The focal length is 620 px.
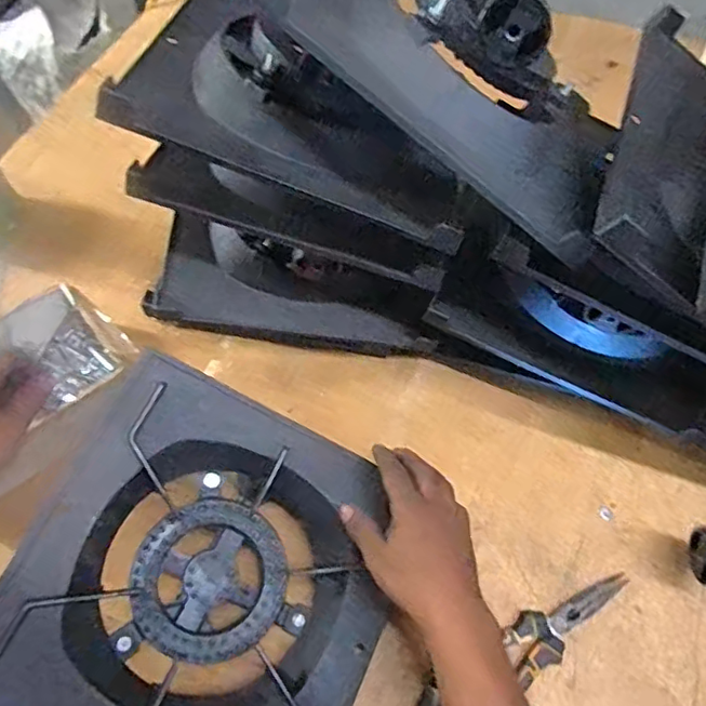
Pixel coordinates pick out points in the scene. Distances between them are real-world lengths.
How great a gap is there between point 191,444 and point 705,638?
19.40 inches

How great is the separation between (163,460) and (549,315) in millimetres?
389

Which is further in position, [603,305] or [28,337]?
[28,337]

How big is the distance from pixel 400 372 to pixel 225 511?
0.810ft

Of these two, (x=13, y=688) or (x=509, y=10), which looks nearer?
(x=509, y=10)

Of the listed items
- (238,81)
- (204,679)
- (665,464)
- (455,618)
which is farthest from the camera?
(665,464)

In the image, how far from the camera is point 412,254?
1.867ft

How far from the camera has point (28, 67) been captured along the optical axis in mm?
1191

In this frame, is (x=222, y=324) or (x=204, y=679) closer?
(x=204, y=679)

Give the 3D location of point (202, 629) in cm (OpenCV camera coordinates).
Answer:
(-13.0, 24.0, 54.4)

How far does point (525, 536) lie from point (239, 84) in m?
0.493

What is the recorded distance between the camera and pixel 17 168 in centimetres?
91.3

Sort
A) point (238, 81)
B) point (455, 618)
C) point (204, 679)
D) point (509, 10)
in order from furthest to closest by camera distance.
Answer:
point (204, 679) > point (238, 81) > point (455, 618) > point (509, 10)

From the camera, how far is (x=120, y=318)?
2.423 ft

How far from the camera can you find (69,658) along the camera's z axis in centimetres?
47.5

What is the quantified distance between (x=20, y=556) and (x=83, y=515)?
0.051 m

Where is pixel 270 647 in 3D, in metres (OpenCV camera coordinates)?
(-0.073, 0.263, 0.562)

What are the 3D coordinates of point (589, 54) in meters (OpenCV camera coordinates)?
(0.382, -0.481, 0.986)

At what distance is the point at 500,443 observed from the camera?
0.665 m

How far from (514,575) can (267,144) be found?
1.483ft

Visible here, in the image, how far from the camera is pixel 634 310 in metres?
0.521

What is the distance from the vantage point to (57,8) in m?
1.374

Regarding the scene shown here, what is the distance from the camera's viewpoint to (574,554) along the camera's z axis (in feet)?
1.968
